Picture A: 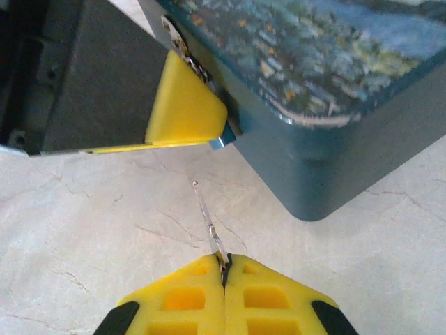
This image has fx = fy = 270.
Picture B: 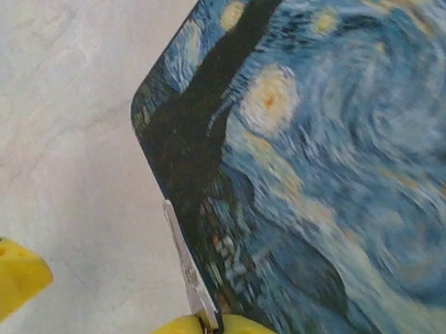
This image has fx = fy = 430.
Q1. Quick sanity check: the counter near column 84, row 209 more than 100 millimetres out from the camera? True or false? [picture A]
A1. true

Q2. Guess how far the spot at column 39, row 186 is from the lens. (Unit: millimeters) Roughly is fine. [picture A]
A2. 286 millimetres

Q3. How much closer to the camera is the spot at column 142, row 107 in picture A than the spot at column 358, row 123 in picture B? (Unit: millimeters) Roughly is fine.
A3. 25 millimetres

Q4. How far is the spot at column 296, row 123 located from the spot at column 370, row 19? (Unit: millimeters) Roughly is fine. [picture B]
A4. 36 millimetres

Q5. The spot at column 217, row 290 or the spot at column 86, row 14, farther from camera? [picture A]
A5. the spot at column 86, row 14

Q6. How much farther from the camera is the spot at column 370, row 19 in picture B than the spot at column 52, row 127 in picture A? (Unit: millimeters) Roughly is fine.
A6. 33 millimetres

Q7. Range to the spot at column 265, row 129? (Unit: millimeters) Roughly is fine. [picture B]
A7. 144 millimetres

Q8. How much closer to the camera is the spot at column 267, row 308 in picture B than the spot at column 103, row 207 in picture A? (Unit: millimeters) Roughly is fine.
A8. 100 millimetres

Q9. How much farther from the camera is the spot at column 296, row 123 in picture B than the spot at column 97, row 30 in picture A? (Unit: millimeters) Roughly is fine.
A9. 46 millimetres

